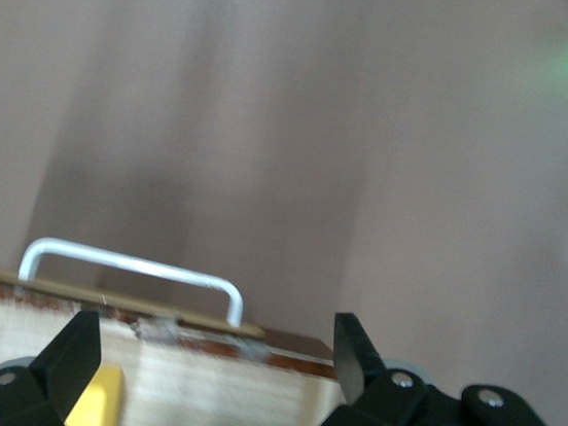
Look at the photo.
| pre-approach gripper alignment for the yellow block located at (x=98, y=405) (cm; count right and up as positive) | (-9.1, -10.3) |
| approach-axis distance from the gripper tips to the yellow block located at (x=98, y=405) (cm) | 10.4 |
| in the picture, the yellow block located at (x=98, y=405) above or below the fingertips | below |
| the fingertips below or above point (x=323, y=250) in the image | below |
